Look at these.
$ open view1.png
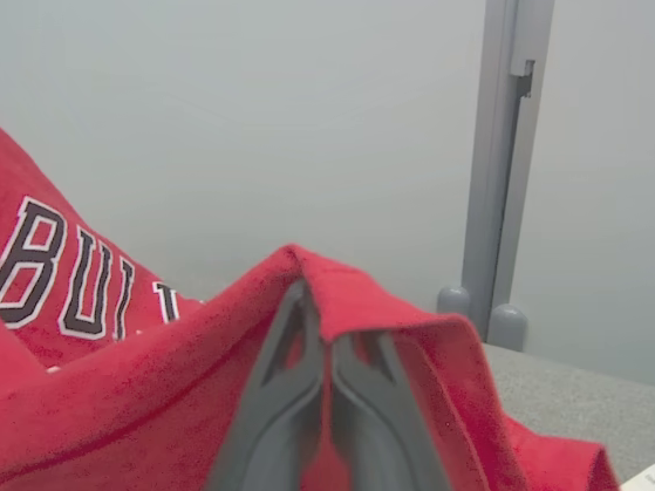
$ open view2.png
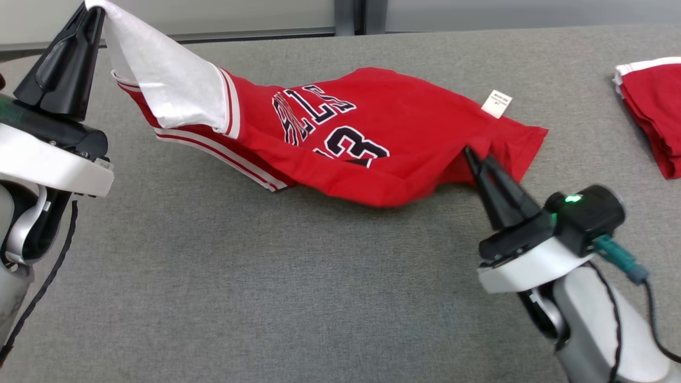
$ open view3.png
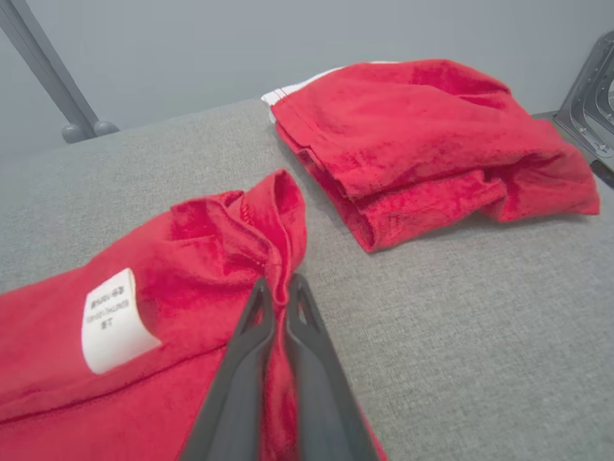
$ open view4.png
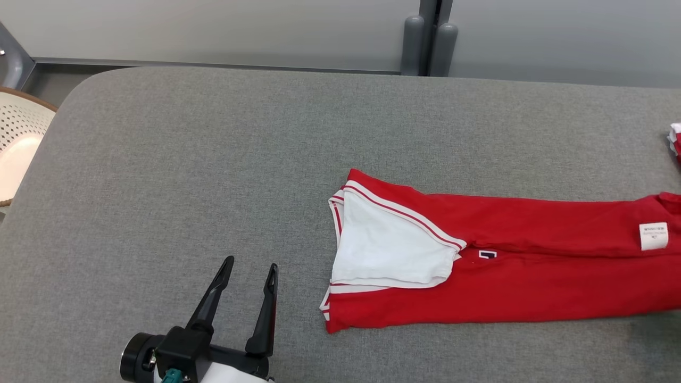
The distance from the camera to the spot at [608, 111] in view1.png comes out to 0.53 meters.
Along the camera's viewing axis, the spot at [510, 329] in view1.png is 0.65 meters out.
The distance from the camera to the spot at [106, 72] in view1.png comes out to 0.80 meters.
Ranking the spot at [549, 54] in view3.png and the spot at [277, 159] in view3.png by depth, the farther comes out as the spot at [549, 54] in view3.png.
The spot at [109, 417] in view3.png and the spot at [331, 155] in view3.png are 0.16 meters apart.
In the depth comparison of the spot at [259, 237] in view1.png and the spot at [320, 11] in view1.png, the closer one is the spot at [320, 11] in view1.png.
